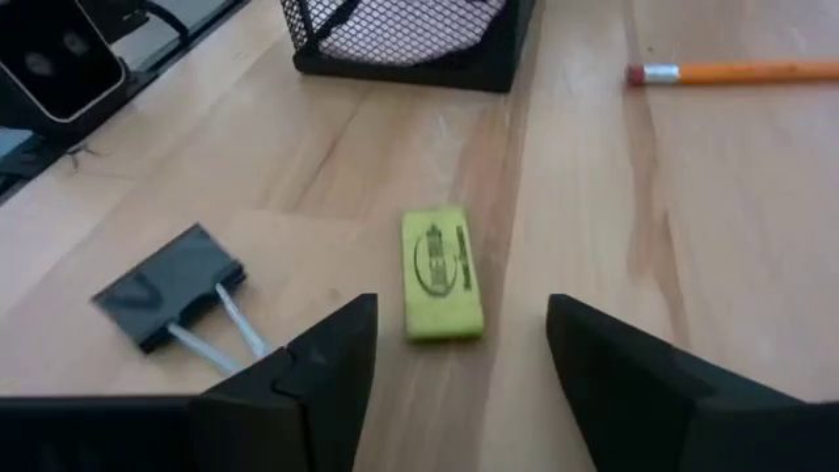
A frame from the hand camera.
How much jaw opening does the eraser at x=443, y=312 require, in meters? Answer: 0.020 meters.
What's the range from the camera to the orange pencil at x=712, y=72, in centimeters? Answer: 17.7 centimeters.
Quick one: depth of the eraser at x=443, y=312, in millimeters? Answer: 114 millimeters.
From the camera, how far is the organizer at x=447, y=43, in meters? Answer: 0.178 meters.
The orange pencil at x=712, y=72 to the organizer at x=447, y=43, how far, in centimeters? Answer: 11.2 centimeters.
